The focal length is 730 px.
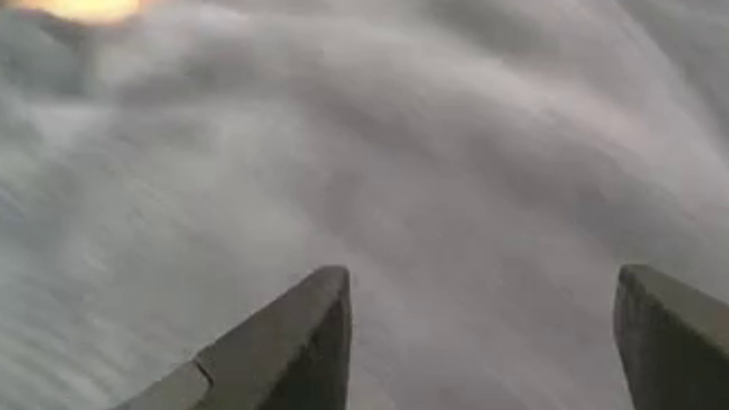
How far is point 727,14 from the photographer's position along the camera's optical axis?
0.247 m

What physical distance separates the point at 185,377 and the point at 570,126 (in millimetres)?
201

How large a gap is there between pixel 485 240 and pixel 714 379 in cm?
17.3

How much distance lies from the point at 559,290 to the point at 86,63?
27.9 cm

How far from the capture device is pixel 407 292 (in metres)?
0.252

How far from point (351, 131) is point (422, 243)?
0.062m

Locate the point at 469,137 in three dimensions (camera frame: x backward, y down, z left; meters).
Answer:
(-0.265, -0.025, -0.039)

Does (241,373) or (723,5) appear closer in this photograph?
(241,373)

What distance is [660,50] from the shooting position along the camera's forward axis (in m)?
0.253

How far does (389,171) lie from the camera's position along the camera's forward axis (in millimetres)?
279

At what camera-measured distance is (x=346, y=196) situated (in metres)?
0.283

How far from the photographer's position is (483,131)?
10.34 inches

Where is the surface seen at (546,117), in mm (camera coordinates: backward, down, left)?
(-253, -31, -65)

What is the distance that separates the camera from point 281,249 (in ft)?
0.932

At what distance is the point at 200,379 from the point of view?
0.071 meters

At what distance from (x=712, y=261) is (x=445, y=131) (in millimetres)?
107

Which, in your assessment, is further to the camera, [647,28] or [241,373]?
[647,28]

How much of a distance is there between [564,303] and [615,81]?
0.084 metres

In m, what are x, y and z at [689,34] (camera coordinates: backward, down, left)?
(-0.252, -0.062, -0.118)

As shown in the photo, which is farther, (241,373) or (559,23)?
(559,23)

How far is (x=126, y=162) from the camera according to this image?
1.113 feet
